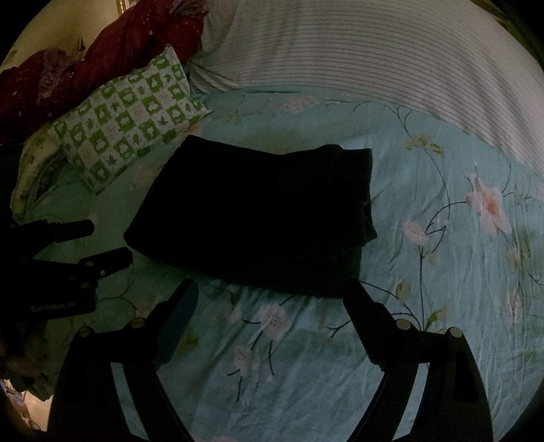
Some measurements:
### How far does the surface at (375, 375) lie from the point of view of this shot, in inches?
4.3 in

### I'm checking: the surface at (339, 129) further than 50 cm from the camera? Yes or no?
No

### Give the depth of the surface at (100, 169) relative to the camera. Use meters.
0.298 m

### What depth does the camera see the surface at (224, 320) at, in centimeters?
15.5 cm

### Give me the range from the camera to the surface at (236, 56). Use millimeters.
357 mm

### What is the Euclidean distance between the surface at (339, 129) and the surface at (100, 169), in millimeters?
435 mm

